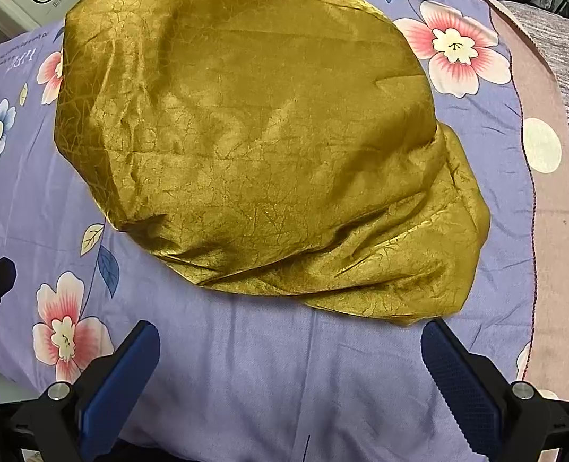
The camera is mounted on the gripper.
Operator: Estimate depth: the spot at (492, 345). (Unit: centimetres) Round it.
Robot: About 24 centimetres.
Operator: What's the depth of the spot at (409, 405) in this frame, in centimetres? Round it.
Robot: About 25 centimetres.
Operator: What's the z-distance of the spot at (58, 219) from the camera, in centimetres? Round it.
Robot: About 34 centimetres.
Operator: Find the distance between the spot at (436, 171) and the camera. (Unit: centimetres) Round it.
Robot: About 24 centimetres.
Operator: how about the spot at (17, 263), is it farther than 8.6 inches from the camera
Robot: Yes.
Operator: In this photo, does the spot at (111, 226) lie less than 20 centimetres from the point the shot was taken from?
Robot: No.
